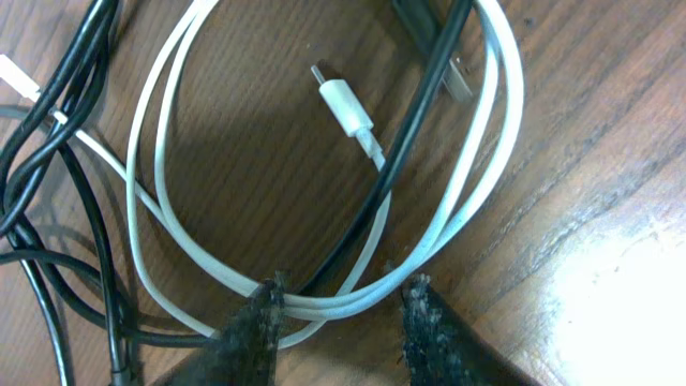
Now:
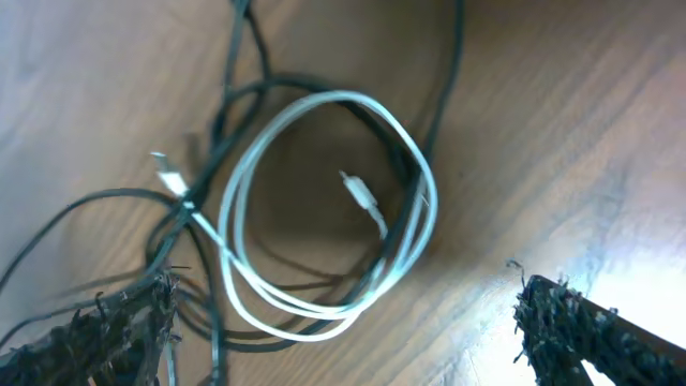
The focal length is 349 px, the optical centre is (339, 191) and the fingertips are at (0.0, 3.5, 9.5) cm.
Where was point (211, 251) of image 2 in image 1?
[109, 189]
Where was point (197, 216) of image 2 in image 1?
[83, 133]
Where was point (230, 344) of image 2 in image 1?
[140, 335]
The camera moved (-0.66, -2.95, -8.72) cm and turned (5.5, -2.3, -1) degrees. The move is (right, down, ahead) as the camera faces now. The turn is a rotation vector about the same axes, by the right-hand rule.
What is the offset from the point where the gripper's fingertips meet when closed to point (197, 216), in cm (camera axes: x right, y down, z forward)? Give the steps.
In image 1: (83, 133)
Lens distortion: small
With the camera's turn undone = (83, 133) rotated by (-5.5, 2.3, 1) degrees = (107, 164)
Disparity in x = 107 − 197 = -90 px
Pixels from centre = 107 − 339 = -232 px
Depth = (focal length × move right − pixels from centre × move ahead) / disparity = (349 × (-0.66) − (-232) × (-8.72)) / (-90) = (-230.34 − 2023.04) / (-90) = -2253.38 / (-90) = 25.0 cm
Right of the camera = (x − centre x) × depth / focal length = (197 − 339) × 25.0 / 349 = -10.2 cm
Down from the camera = (y − centre y) × depth / focal length = (216 − 191) × 25.0 / 349 = 1.8 cm
From the fingertips = (right, down, depth) − fingertips = (-10.2, 1.8, 25.0) − (0.0, 3.5, 9.5) = (-10.2, -1.7, 15.5) cm
Is that point where the fingertips would close? no
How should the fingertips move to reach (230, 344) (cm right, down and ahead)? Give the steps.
In image 1: (140, 335)
Lens distortion: small
With the camera's turn undone = (140, 335) rotated by (-5.5, 2.3, 1) degrees = (147, 369)
Disparity in x = 147 − 230 = -83 px
Pixels from centre = 147 − 339 = -192 px
Depth = (focal length × move right − pixels from centre × move ahead) / disparity = (349 × (-0.66) − (-192) × (-8.72)) / (-83) = (-230.34 − 1674.24) / (-83) = -1904.58 / (-83) = 22.9 cm
Right of the camera = (x − centre x) × depth / focal length = (230 − 339) × 22.9 / 349 = -7.2 cm
Down from the camera = (y − centre y) × depth / focal length = (344 − 191) × 22.9 / 349 = 10.0 cm
From the fingertips = (right, down, depth) − fingertips = (-7.2, 10.0, 22.9) − (0.0, 3.5, 9.5) = (-7.2, 6.5, 13.4) cm
Is that point where the fingertips would close? no
